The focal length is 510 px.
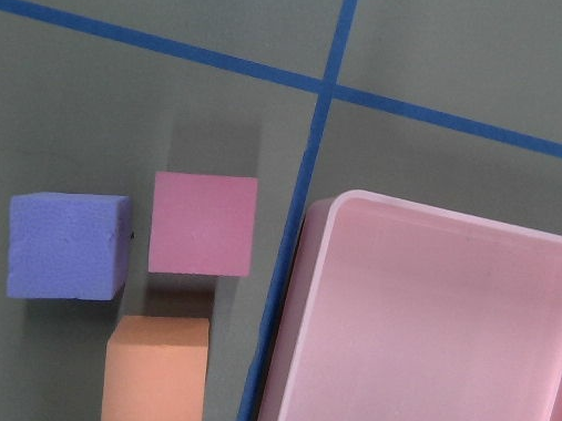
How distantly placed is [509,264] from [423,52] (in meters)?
0.170

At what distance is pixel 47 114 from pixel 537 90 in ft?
1.156

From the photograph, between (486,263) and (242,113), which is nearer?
(242,113)

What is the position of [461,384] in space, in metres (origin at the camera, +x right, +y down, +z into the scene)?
(0.136, 0.132, 0.391)

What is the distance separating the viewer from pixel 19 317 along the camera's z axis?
345 mm

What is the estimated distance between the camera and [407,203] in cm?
26.6

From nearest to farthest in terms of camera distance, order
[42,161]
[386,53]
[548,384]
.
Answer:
[42,161], [386,53], [548,384]

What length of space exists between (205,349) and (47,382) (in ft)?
0.442

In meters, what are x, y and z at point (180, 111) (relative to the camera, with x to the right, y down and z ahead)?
(-0.070, -0.069, 0.351)

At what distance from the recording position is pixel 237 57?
0.354m

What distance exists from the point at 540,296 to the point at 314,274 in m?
0.225

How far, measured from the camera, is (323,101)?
14.36 inches

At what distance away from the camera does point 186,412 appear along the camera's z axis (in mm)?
299

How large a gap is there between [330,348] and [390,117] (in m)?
0.173

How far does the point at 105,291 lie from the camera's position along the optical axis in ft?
0.958

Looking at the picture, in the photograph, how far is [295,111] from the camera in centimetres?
36.2

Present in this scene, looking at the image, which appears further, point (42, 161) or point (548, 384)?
point (548, 384)

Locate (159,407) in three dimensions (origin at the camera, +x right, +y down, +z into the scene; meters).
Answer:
(-0.071, 0.115, 0.296)

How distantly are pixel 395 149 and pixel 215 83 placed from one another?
0.137 meters

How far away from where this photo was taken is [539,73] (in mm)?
386

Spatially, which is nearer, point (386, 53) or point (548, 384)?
point (386, 53)

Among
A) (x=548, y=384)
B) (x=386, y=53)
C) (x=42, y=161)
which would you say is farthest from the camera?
(x=548, y=384)

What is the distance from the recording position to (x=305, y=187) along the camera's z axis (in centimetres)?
36.8
